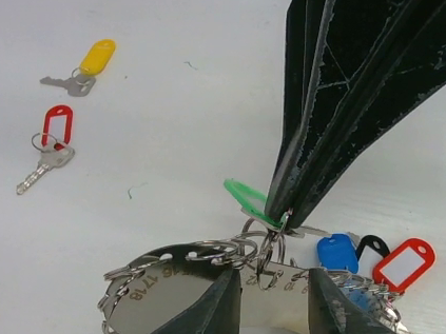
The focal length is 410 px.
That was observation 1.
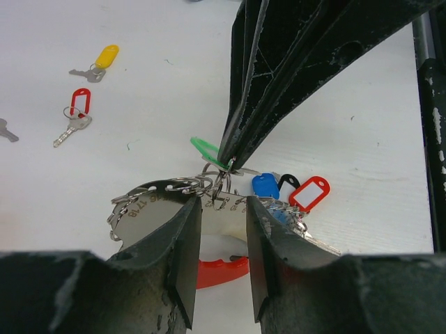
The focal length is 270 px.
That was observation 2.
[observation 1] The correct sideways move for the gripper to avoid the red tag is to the left.
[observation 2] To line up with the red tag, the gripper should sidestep right.
